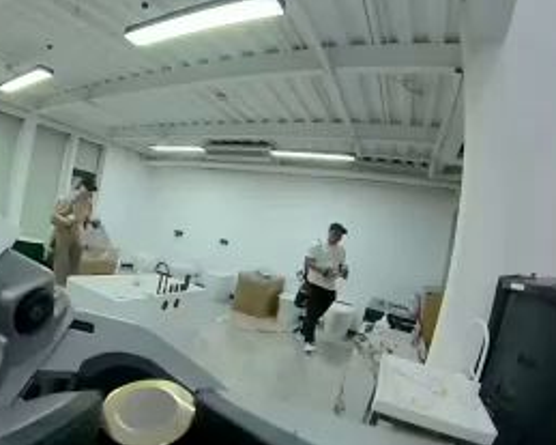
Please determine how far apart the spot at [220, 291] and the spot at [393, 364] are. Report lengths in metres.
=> 4.492 m
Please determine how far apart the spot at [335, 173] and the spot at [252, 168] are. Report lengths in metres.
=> 1.469 m
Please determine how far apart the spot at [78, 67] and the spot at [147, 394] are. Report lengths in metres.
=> 4.210 m
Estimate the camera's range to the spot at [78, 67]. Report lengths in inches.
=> 123.4 in
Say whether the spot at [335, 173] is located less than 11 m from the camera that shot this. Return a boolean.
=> true
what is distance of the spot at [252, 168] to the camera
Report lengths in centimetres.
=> 604.1 cm
